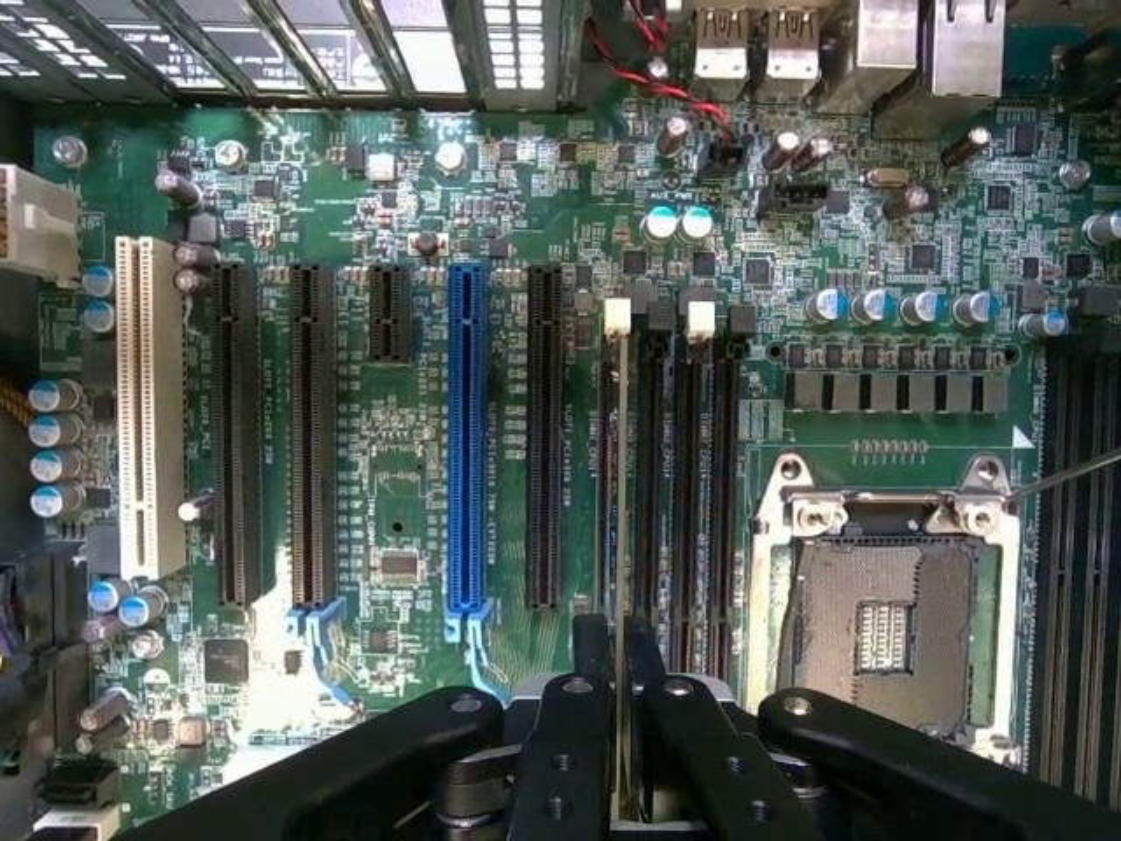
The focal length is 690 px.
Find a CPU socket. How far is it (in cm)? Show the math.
Position in the image: (887, 614)
Edge pixels: (749, 606), (1018, 609)
Size in the image = sqrt((1018 - 749)^2 + (609 - 606)^2) = 269 px
Real size: about 7.7 cm
Depth = focal length * real size / size in the image = 690 * 7.7 / 269 = 19.8 cm
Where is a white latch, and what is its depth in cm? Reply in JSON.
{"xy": [615, 314], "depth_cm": 17.0}
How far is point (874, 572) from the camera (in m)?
0.189
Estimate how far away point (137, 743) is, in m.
0.188
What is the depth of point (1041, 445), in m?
0.191
